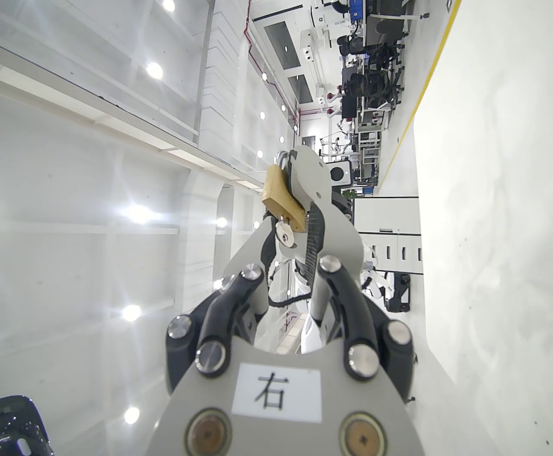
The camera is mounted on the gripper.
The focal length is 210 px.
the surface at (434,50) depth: 194 centimetres
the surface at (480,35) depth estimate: 22 centimetres
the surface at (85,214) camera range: 246 centimetres
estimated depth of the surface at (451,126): 33 centimetres
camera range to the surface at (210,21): 377 centimetres
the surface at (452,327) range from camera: 34 centimetres
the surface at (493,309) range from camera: 23 centimetres
